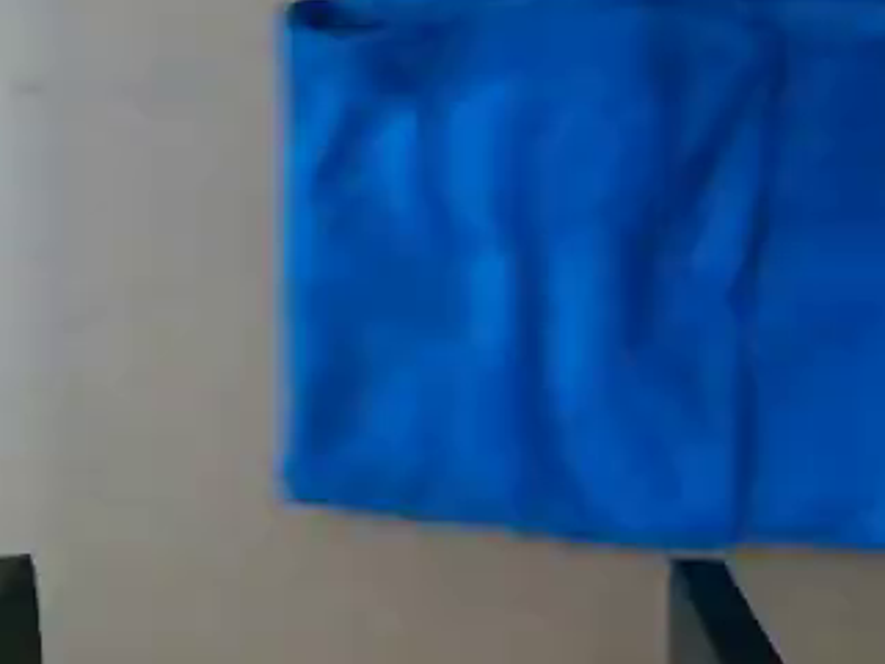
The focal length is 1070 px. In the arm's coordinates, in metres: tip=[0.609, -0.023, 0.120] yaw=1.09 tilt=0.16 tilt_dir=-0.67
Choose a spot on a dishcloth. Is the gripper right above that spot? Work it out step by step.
Dishcloth: pixel (635, 260)
Spot straight below the gripper: (400, 295)
Offset right in the image ≈ 0.057 m
Offset up in the image ≈ 0.010 m
Image right, in the arm's axes = (cos(yaw), sin(yaw)) = (cos(1.09), sin(1.09)) = (0.462, 0.887)
Image up, in the arm's axes = (-sin(yaw), cos(yaw)) = (-0.887, 0.462)
Move = offset right × image right + offset up × image up = 0.057 × (0.462, 0.887) + 0.010 × (-0.887, 0.462) = (0.017, 0.055) m
New position = tip + move = (0.609, -0.023) + (0.017, 0.055) = (0.626, 0.032) m
Distance to move = √(0.017² + 0.055²) = 0.058 m
Lined up (within 0.02 m)? 0.058 ≥ 0.02, so no
